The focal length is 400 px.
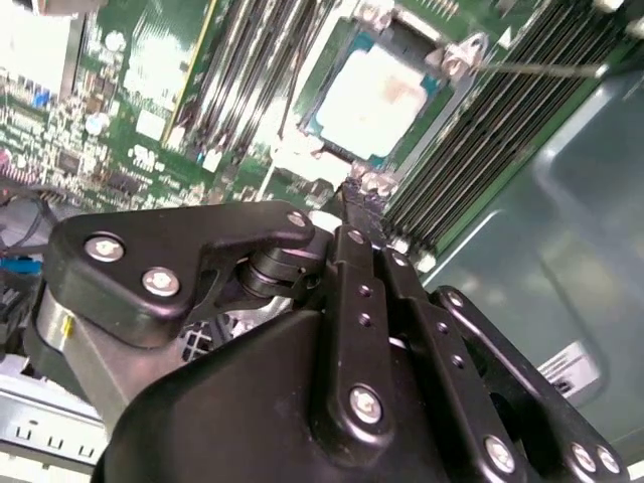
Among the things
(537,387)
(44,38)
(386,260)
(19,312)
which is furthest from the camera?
(19,312)

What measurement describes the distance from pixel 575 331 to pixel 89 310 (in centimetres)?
16.1

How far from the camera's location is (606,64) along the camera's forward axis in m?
0.185

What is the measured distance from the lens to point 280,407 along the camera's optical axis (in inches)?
2.49

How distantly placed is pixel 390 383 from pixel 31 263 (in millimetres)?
280

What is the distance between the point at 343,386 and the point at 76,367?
48mm

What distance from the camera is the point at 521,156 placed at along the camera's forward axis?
0.212 meters

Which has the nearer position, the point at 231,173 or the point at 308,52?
the point at 308,52

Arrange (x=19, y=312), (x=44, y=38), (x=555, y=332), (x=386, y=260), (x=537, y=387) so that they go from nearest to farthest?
(x=537, y=387)
(x=386, y=260)
(x=555, y=332)
(x=44, y=38)
(x=19, y=312)

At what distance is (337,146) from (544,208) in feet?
0.351

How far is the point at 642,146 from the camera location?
6.33 inches

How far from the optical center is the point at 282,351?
0.074 m

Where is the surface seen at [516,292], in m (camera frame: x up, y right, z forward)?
(-0.025, 0.092, 0.186)

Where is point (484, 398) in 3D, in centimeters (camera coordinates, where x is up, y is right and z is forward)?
(-3.1, 3.2, 7.7)

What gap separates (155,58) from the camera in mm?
193

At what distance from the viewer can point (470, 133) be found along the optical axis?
20.6 centimetres

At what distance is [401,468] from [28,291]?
22.9 centimetres

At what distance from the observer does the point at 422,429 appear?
0.073 meters

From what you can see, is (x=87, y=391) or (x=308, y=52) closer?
(x=87, y=391)

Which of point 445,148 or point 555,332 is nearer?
point 555,332

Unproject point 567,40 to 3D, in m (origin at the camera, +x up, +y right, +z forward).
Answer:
(0.090, 0.112, 0.178)

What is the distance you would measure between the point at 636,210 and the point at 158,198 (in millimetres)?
235

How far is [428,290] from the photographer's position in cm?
25.2
